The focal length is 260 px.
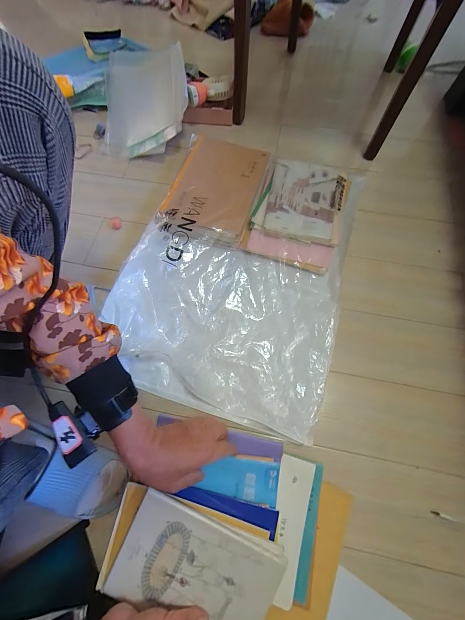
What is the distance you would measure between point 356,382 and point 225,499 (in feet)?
0.970

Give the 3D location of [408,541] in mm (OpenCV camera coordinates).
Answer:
(268, 353, 394)

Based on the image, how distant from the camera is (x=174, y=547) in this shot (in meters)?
0.345

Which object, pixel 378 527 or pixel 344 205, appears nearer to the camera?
pixel 378 527

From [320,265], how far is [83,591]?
0.655 metres

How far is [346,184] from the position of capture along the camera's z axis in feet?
2.003

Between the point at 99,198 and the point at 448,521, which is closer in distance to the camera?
the point at 448,521

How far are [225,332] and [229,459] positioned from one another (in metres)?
0.213

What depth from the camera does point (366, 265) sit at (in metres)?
0.564

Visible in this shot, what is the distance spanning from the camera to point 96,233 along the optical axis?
60.0 cm

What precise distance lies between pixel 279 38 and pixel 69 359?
1205 mm

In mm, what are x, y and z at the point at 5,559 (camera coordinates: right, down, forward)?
(-348, 382, 396)

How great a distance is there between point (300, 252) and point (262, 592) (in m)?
0.547

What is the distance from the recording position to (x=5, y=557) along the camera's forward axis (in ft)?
1.303

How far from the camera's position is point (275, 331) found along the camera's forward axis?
1.647 ft

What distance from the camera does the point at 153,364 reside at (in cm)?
48.6

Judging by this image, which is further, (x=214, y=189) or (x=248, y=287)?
(x=214, y=189)

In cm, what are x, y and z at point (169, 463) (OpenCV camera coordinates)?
(-7.4, 18.1, 30.6)

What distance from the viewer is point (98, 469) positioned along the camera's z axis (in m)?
0.405

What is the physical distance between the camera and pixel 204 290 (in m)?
0.506

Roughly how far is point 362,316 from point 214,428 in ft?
1.185

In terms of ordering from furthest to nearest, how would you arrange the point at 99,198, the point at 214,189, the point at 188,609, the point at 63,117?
1. the point at 99,198
2. the point at 214,189
3. the point at 188,609
4. the point at 63,117

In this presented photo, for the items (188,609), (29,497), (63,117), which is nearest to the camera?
(63,117)
